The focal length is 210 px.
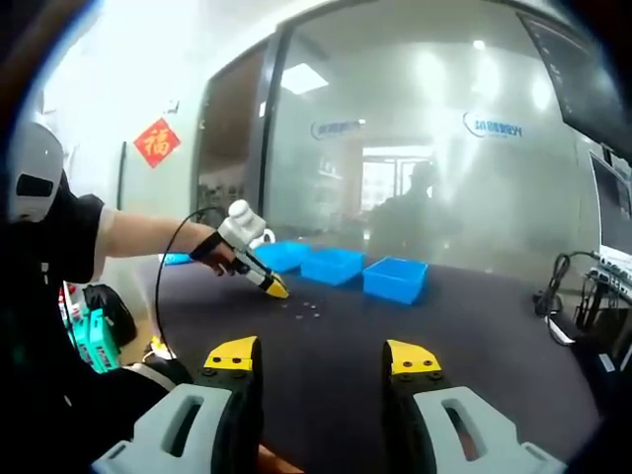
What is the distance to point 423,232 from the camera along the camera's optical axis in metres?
0.683

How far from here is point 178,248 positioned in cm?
29.4

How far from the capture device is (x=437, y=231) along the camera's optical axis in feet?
2.147

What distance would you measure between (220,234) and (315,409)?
30.0 centimetres

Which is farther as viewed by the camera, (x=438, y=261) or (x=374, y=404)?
(x=438, y=261)

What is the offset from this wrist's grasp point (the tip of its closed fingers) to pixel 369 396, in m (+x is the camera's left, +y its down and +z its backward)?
(-0.031, 0.096, -0.038)

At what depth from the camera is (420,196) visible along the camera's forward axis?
0.668m

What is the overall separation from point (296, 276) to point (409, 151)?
57.2 centimetres

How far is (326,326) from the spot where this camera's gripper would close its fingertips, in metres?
0.188

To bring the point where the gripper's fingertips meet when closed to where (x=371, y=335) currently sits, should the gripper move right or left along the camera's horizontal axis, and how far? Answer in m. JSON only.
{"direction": "right", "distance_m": 0.054}

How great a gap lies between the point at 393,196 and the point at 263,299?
0.570m

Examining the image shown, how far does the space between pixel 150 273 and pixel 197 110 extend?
5.495 feet

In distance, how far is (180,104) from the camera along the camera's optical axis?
1.159m

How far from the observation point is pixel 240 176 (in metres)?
1.271

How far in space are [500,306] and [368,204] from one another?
1.884 feet

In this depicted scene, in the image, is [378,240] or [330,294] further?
[378,240]

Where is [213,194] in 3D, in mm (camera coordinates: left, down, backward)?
(896, -397, -1453)

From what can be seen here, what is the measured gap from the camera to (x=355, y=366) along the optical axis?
0.213 metres

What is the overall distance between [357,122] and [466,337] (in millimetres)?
804

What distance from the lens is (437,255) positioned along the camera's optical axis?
665 mm

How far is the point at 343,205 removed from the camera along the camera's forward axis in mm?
829

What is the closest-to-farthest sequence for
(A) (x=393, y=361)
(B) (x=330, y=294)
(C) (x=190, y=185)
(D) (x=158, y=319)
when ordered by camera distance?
(A) (x=393, y=361) < (D) (x=158, y=319) < (B) (x=330, y=294) < (C) (x=190, y=185)

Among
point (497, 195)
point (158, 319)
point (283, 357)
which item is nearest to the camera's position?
point (283, 357)

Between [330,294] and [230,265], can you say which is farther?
[330,294]

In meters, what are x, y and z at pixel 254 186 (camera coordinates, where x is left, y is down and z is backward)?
(0.377, -0.301, -1.010)

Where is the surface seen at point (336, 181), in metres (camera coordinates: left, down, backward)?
(-0.037, -0.257, -0.829)

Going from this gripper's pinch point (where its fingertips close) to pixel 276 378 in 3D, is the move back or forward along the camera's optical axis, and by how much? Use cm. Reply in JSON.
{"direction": "forward", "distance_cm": 5.9}
